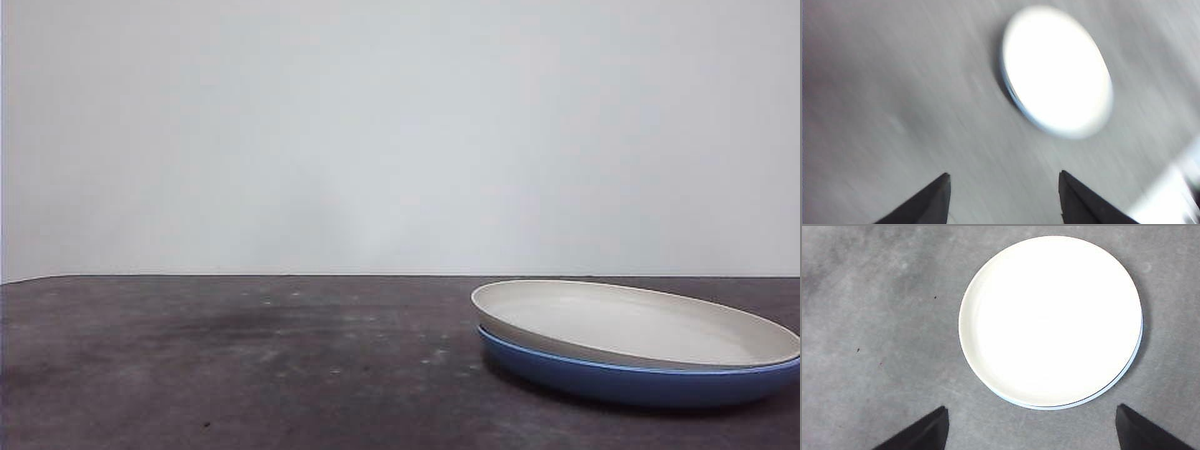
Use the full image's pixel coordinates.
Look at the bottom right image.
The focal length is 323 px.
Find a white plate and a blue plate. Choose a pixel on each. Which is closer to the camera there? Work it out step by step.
White plate: at (1051, 317), depth ~ 39.1 cm
Blue plate: at (1132, 352), depth ~ 33.4 cm
Comparison: 33.4 < 39.1
Answer: blue plate
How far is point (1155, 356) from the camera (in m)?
0.353
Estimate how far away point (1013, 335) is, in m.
0.390
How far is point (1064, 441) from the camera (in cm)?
33.8
